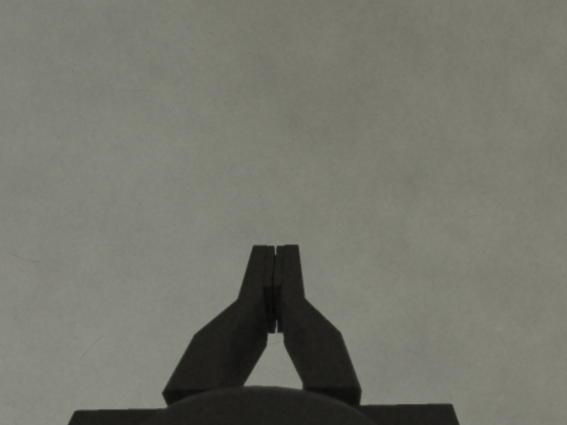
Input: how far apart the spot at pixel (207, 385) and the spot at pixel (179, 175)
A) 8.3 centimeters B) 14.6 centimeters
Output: B
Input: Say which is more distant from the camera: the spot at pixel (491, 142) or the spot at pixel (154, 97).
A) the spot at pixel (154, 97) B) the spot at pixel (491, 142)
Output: B
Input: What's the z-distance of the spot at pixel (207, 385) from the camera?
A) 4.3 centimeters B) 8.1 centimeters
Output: B
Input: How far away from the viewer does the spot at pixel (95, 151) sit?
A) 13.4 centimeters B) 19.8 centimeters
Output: B
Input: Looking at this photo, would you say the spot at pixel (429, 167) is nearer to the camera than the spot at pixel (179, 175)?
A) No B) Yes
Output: A
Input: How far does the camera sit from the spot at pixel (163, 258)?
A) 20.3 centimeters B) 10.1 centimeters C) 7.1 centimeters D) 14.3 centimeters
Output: A
